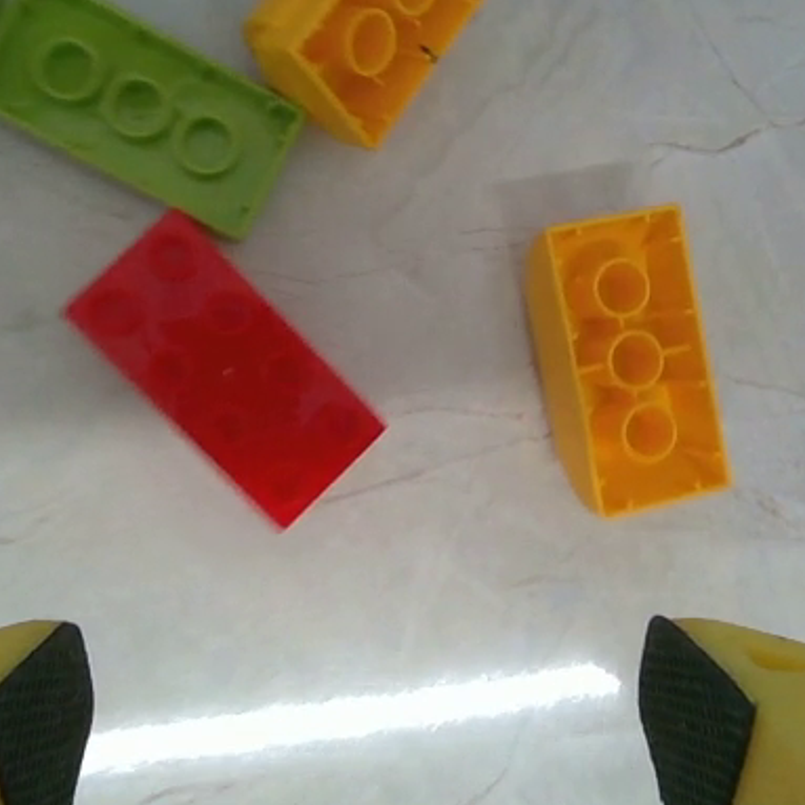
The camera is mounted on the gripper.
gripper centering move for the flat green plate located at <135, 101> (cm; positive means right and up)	(-4.7, +4.4)
